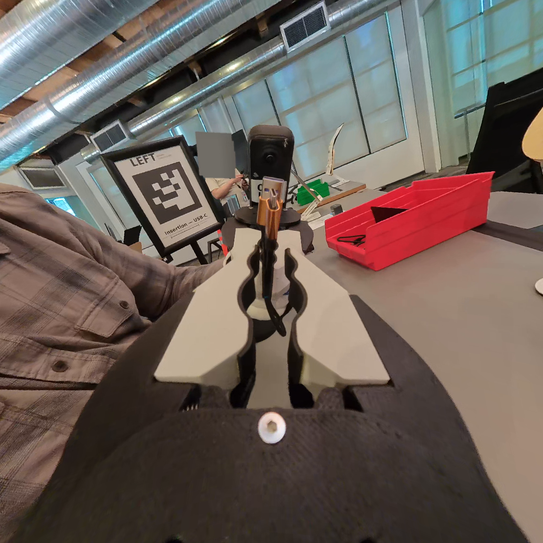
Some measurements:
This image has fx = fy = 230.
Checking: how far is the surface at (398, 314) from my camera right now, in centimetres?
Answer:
About 34.4 cm.
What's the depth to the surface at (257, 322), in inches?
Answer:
About 17.5 in.
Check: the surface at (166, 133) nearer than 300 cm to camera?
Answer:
No.
